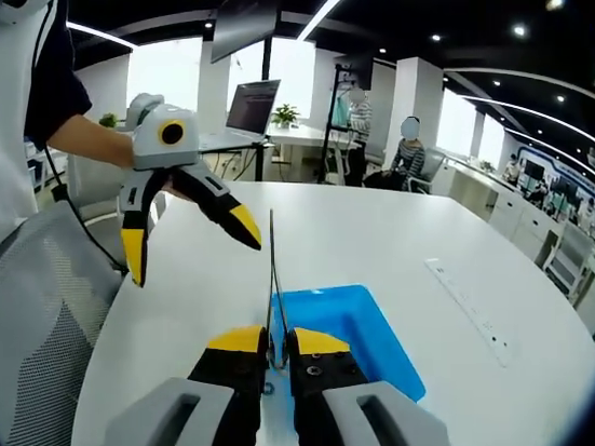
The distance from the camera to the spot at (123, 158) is 216 mm.
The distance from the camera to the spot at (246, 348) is 83 mm.
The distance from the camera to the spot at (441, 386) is 189 mm.
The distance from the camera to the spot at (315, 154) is 2765 mm.
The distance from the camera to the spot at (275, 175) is 3265 mm.
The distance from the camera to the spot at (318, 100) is 3948 mm.
